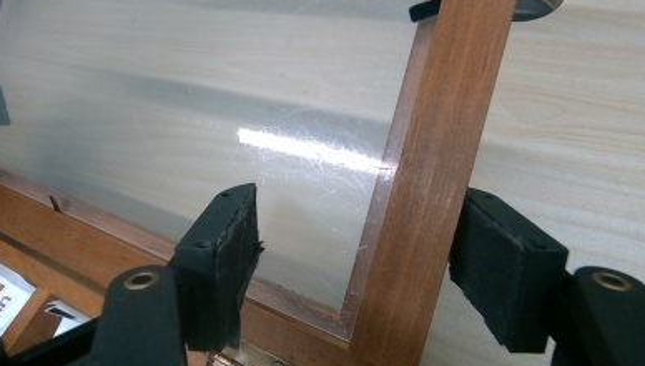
Question: Which one is more in the foreground, the spot at pixel column 60, row 160 or the spot at pixel column 22, row 301?
Answer: The spot at pixel column 22, row 301.

Question: Depth of the spot at pixel column 213, row 22 from the viewer?
Answer: 11.1 inches.

Question: Find which of the spot at pixel column 324, row 168 and the spot at pixel column 137, row 120 lies farther from the camera.
Answer: The spot at pixel column 137, row 120.

Question: I want to know how far the spot at pixel column 426, row 160 is from the camera.
Answer: 3.4 inches.

Question: How far off is the spot at pixel column 401, row 255 from whoever took this picture?
Answer: 3.4 inches.

